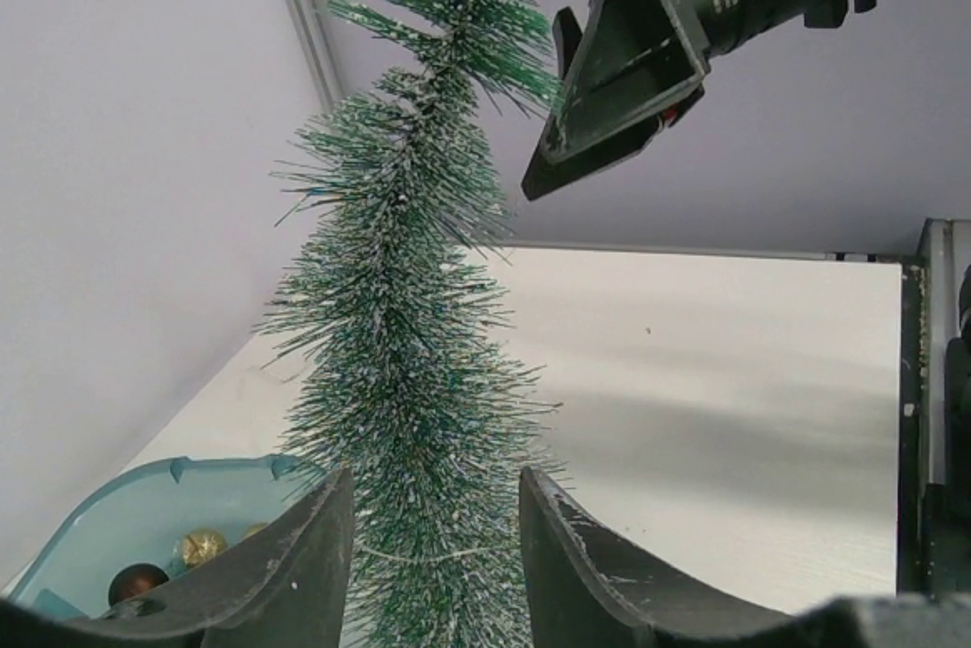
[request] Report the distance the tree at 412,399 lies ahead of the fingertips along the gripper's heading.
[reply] about 85 mm
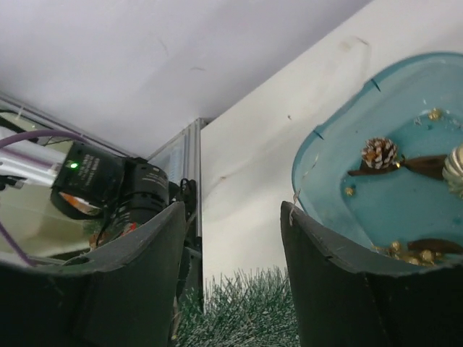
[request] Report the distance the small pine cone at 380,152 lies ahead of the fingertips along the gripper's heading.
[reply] about 181 mm
